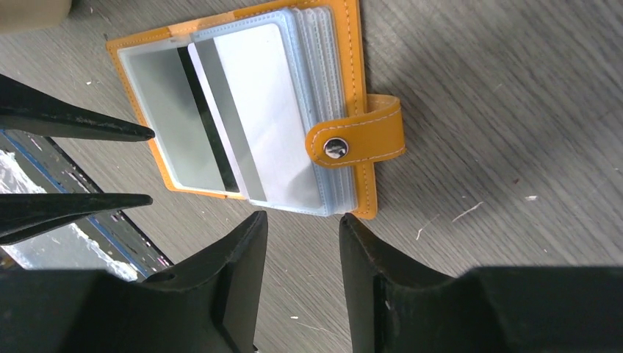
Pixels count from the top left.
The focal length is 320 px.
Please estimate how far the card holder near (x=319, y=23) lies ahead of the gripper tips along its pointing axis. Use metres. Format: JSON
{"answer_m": 0.039}
